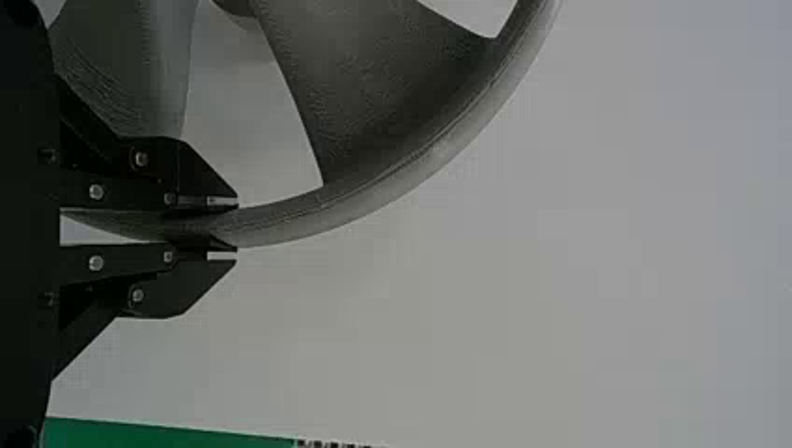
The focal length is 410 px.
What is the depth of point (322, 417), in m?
0.284
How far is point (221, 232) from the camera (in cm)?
13.7
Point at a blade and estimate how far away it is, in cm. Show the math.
Pixel: (378, 60)
Opposite edges: (294, 92), (456, 25)
Size in the image = √((456 - 294)² + (92 - 25)²) = 175 px
Real size ≈ 6.9 cm
Depth = focal length · real size / size in the image = 410 · 6.9 / 175 = 16.2 cm
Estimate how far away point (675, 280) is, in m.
0.273
